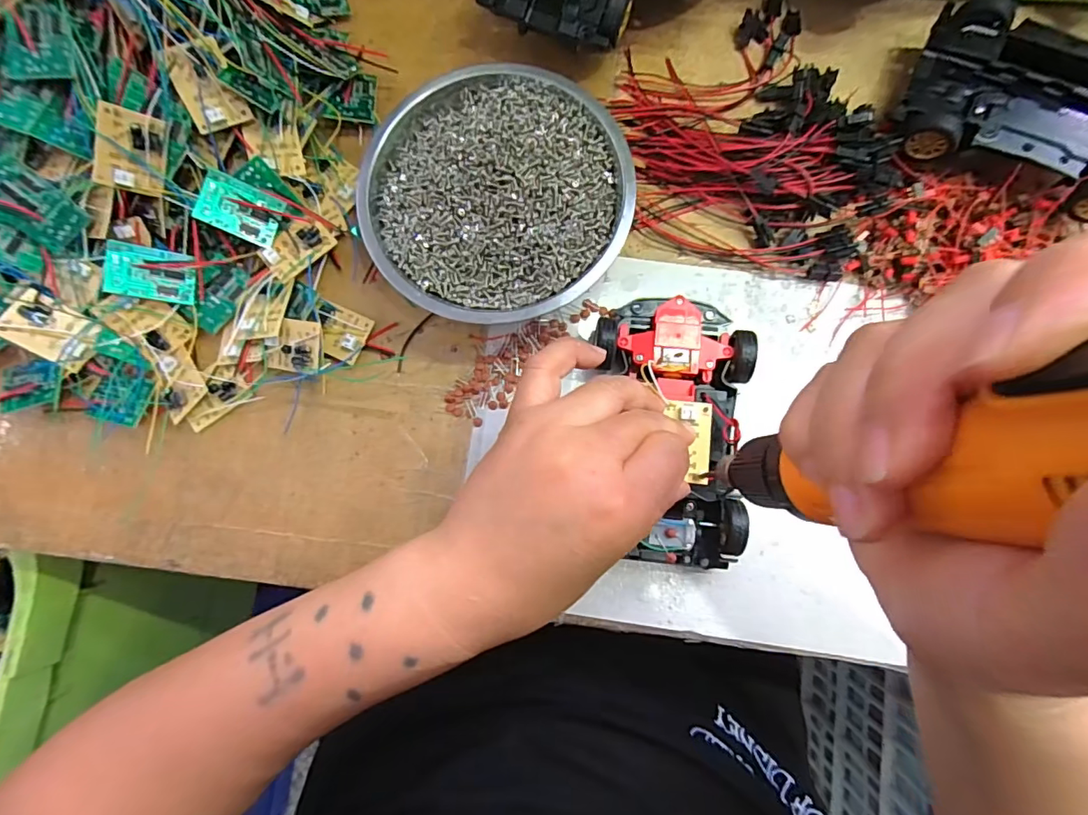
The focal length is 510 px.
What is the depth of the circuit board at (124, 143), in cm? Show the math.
Edges: (130, 110), (130, 191)
Actual span ~ 4.3 cm
Span in the image = 191 - 110 = 81 px
Depth = focal length * actual span / span in the image = 510 * 4.3 / 81 = 27.1 cm
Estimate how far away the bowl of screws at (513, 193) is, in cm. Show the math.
Edges: (356, 193), (636, 193)
Actual span ~ 15.9 cm
Span in the image = 636 - 356 = 280 px
Depth = focal length * actual span / span in the image = 510 * 15.9 / 280 = 29.0 cm
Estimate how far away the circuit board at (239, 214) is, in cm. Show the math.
Edges: (199, 192), (279, 227)
Actual span ~ 5.0 cm
Span in the image = sqrt((279 - 199)**2 + (227 - 192)**2) = 87 px
Depth = focal length * actual span / span in the image = 510 * 5.0 / 87 = 29.3 cm
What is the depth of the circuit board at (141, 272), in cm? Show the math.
Edges: (103, 265), (196, 281)
Actual span ~ 5.3 cm
Span in the image = sqrt((196 - 103)**2 + (281 - 265)**2) = 94 px
Depth = focal length * actual span / span in the image = 510 * 5.3 / 94 = 28.8 cm
